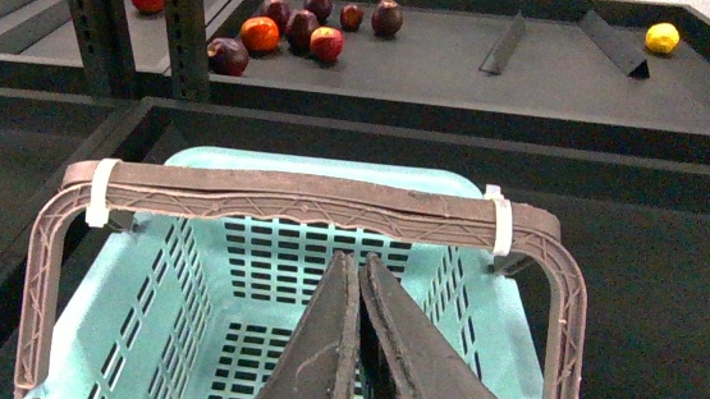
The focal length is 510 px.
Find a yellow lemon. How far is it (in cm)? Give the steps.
Pixel: (663, 37)
Opposite edges: (662, 23), (662, 55)
Apparent size = 55 - 23 = 32 px
True size ≈ 7.6 cm
Depth = focal length * true size / apparent size = 510 * 7.6 / 32 = 121.1 cm
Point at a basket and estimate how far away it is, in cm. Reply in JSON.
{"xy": [156, 307], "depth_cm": 40.7}
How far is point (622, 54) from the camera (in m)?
1.166
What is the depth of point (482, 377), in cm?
33.4
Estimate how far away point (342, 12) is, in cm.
128.5
